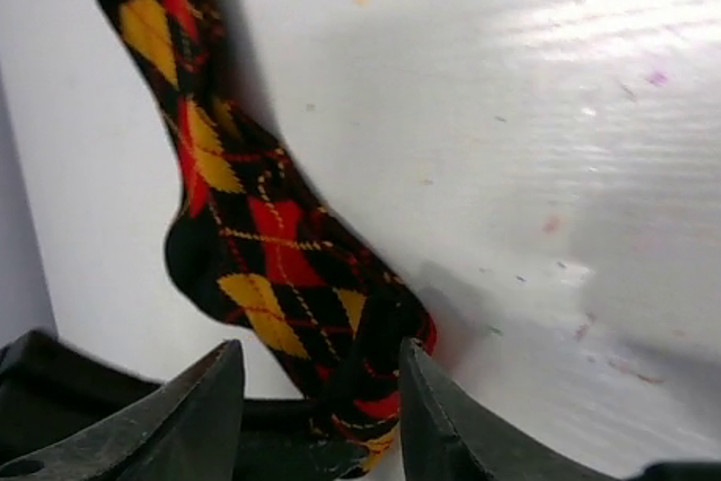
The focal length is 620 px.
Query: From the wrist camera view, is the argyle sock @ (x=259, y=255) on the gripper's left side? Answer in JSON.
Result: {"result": true}
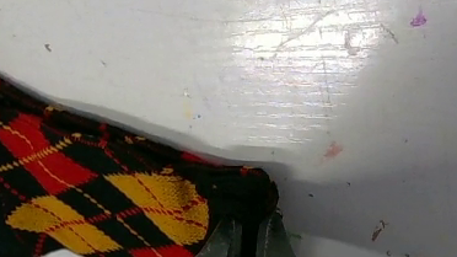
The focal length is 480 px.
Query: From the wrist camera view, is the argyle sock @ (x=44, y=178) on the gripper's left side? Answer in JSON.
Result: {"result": true}
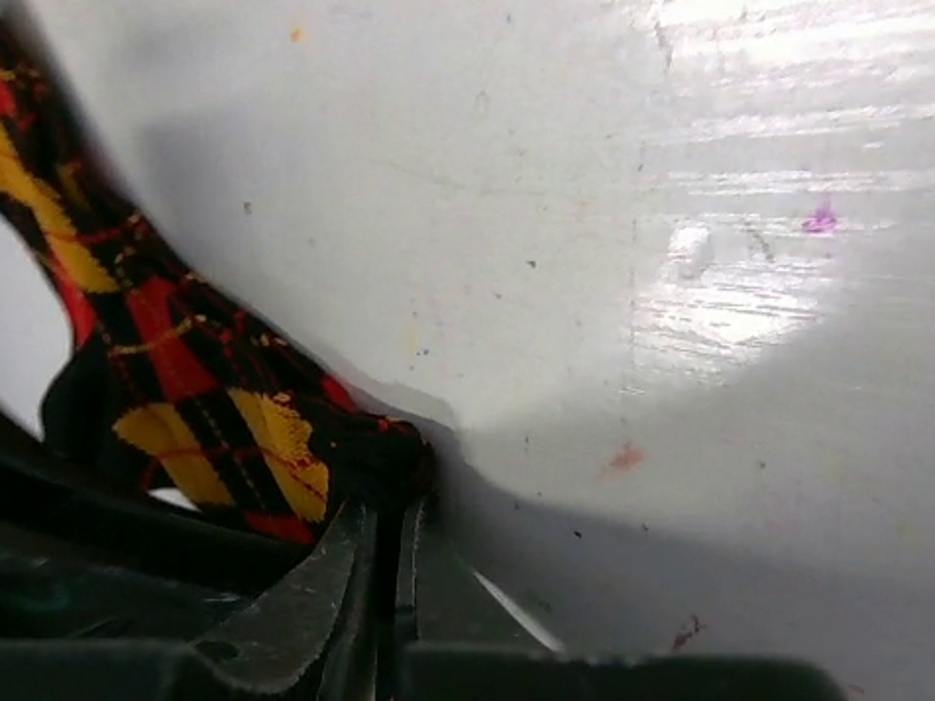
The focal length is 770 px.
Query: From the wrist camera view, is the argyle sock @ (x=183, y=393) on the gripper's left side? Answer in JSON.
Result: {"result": true}
